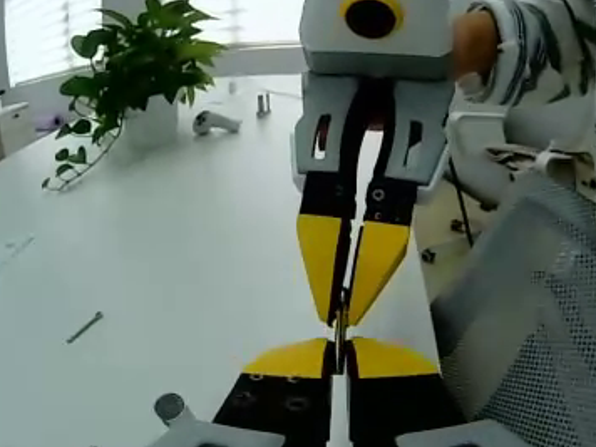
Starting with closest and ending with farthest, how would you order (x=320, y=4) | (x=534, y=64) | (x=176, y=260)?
(x=320, y=4)
(x=534, y=64)
(x=176, y=260)

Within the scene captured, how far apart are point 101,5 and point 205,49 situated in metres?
2.492

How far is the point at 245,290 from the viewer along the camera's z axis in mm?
362

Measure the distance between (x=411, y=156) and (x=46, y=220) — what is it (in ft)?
1.976

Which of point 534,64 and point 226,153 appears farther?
point 226,153

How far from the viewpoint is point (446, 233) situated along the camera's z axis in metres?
1.711

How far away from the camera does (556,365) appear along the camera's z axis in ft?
0.627

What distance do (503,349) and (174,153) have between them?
0.725 metres

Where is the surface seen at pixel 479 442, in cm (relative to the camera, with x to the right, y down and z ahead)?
(3.4, 4.5, 5.4)

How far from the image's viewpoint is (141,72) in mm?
645

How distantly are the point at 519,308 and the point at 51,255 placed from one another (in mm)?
556

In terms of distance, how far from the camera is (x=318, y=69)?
179 mm

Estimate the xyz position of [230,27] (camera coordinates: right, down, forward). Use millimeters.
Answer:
(-498, -1330, 2153)

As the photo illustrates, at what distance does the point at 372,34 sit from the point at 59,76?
3.601 meters

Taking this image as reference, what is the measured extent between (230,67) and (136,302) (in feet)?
7.415

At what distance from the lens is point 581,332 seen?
18.0 cm

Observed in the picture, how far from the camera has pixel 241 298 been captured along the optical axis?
0.352m

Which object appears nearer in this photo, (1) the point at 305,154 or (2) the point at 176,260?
(1) the point at 305,154

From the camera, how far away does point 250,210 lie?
1.678 feet

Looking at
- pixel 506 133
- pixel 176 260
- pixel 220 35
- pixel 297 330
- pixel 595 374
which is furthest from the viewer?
pixel 220 35

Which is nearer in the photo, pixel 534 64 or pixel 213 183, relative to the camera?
pixel 534 64

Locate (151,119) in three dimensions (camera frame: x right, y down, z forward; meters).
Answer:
(-0.335, -0.224, 0.728)

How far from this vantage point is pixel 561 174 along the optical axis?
0.914 meters
